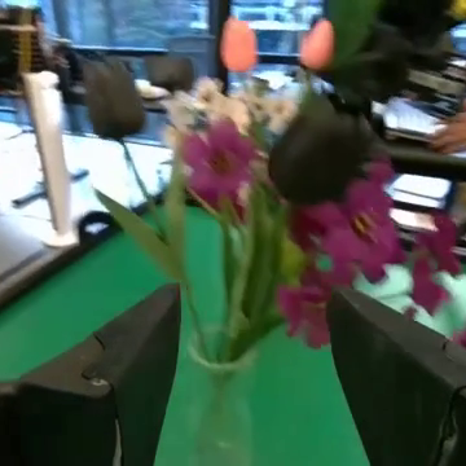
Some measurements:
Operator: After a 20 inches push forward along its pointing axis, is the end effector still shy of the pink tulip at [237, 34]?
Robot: No
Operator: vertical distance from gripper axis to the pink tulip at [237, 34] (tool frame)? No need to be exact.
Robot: 4 inches up
